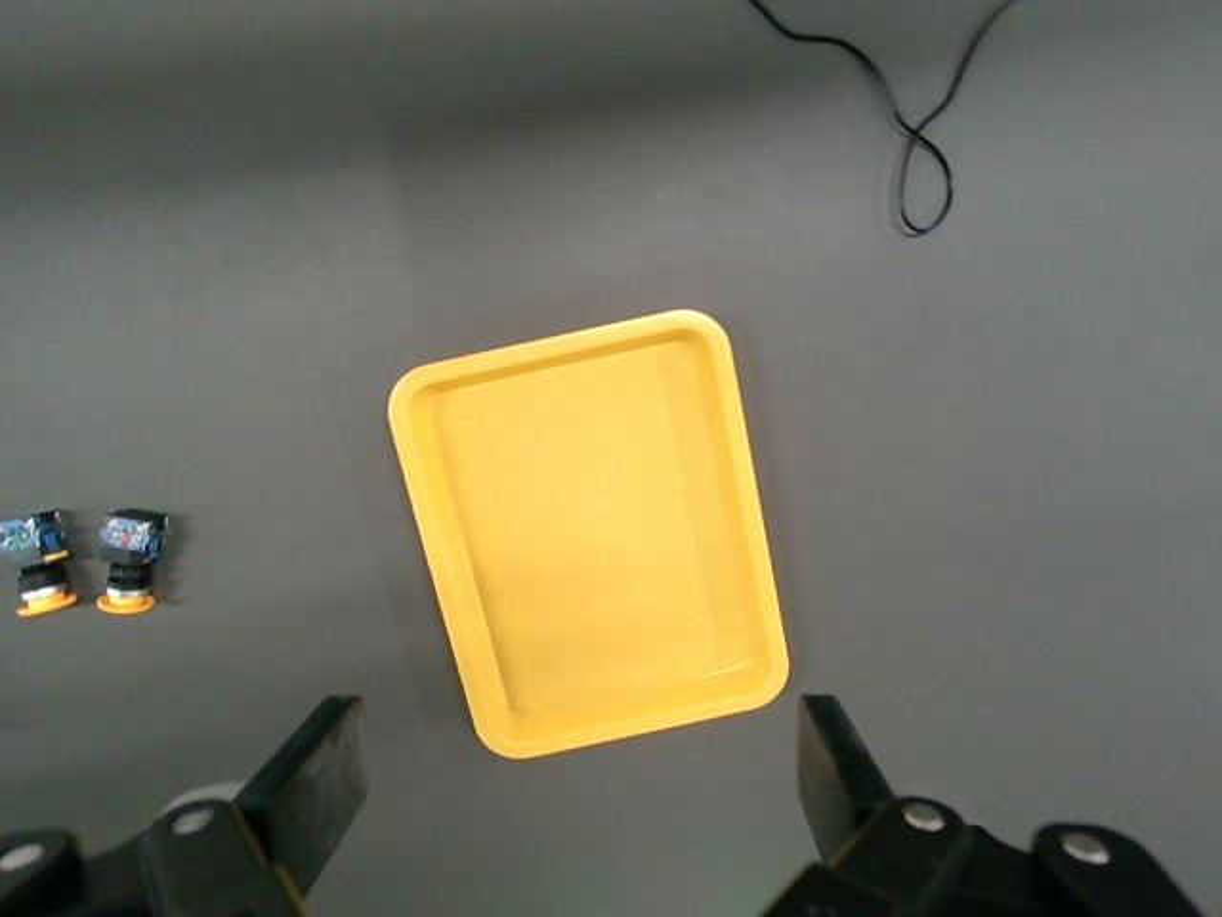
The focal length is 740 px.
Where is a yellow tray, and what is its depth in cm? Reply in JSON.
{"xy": [579, 472], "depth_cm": 60.4}
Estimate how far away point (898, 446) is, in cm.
61.0
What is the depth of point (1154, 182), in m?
0.58
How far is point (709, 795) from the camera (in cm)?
66.1
